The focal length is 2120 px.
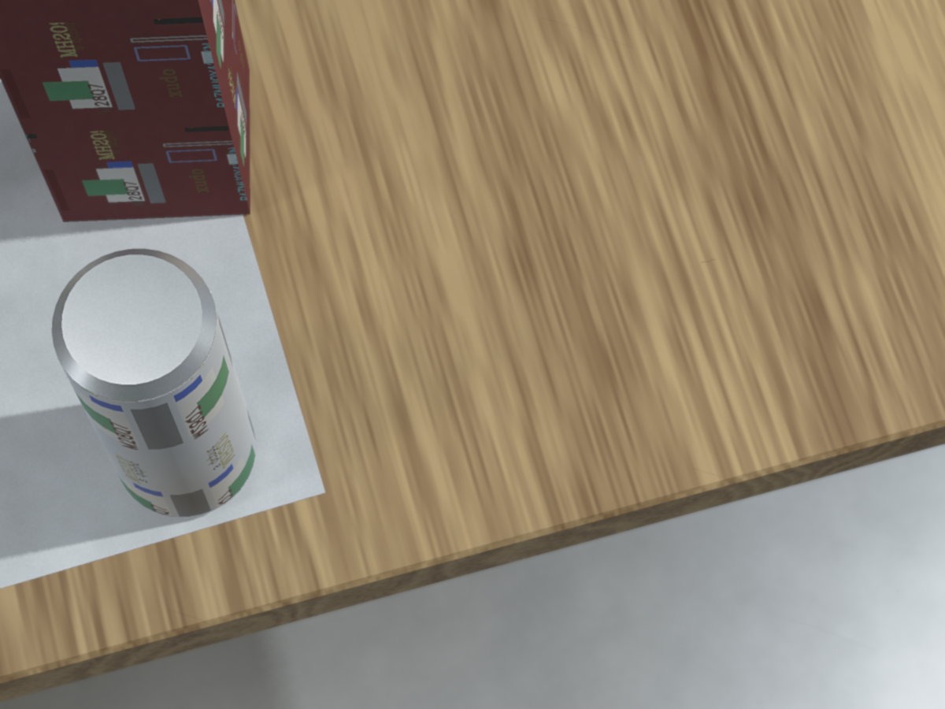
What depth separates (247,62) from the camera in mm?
855

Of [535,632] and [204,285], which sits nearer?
[204,285]

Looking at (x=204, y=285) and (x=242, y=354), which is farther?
(x=242, y=354)

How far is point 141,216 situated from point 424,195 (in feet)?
0.368

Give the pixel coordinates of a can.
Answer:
(156, 380)

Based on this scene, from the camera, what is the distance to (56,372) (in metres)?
0.816

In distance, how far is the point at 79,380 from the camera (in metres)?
0.675

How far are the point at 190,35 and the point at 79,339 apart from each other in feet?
0.364

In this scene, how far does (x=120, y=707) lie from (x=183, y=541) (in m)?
0.772

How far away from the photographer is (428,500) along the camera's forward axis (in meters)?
0.797

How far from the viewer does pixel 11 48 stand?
71.1 centimetres

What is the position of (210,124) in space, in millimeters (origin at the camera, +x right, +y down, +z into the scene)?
(-95, -83, 767)

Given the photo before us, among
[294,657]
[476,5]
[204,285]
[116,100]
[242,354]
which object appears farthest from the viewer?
[294,657]

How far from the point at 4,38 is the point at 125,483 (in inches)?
6.72

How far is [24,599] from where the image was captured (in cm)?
78.4

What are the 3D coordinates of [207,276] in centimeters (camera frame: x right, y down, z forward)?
(-10.4, -3.0, 83.0)

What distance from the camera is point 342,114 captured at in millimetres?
857

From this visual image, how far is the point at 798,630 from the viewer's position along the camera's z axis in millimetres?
1545
